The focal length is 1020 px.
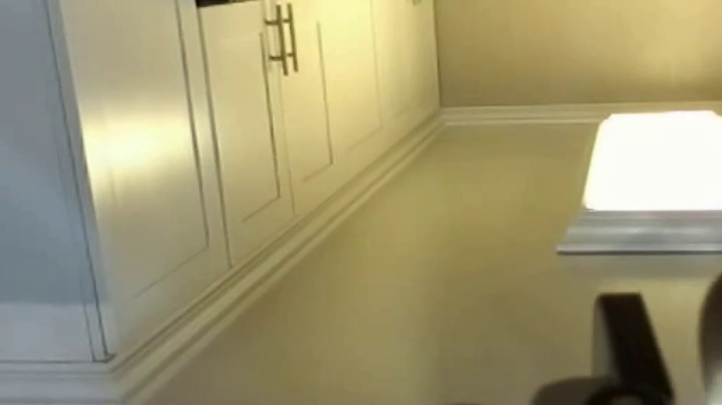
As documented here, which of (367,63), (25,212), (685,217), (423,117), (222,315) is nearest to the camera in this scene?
(25,212)

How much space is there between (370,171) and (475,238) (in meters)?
0.723

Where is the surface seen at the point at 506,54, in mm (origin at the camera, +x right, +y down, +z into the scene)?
(607, -614, 4250)

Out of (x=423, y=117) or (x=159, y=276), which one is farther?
(x=423, y=117)

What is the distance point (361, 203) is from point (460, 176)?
443 mm

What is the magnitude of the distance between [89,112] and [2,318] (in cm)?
36.9

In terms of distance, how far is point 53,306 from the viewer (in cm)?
173.9

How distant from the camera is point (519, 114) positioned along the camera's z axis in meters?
4.262

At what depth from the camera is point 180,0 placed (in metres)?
2.032

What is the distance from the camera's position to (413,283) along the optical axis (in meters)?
2.277

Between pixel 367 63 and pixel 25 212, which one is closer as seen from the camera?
pixel 25 212

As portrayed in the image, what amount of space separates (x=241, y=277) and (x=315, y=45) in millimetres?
832

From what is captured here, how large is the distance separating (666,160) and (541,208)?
446 mm

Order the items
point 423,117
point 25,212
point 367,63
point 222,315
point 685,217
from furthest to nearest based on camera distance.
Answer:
point 423,117 → point 367,63 → point 685,217 → point 222,315 → point 25,212

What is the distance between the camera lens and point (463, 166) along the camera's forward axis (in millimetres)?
3495

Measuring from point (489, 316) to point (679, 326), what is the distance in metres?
0.377

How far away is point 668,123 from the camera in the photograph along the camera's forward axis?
3.542 m

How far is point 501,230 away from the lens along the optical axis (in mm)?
2661

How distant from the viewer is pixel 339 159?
2965 mm

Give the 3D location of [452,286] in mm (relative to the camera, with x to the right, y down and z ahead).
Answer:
(200, 183, 2230)

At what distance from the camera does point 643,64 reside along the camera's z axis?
13.479 feet

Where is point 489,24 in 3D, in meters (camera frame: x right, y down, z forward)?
(0.536, -0.736, 4.243)

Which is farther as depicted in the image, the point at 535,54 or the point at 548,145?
the point at 535,54
